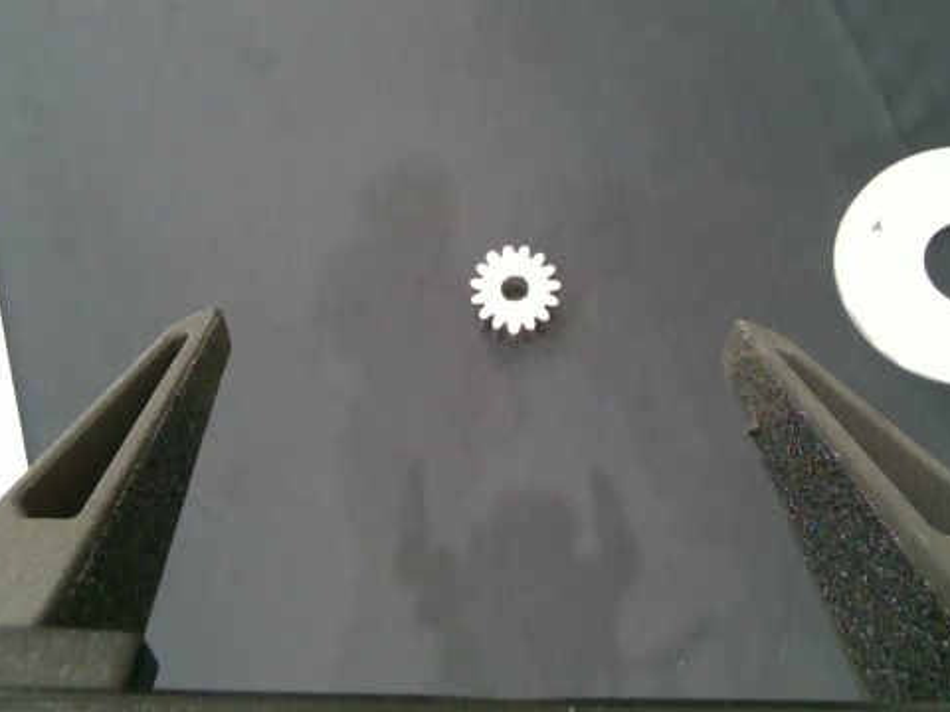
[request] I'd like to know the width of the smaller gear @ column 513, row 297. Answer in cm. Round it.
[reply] 5 centimeters
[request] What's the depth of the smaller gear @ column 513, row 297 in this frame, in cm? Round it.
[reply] 38 centimeters
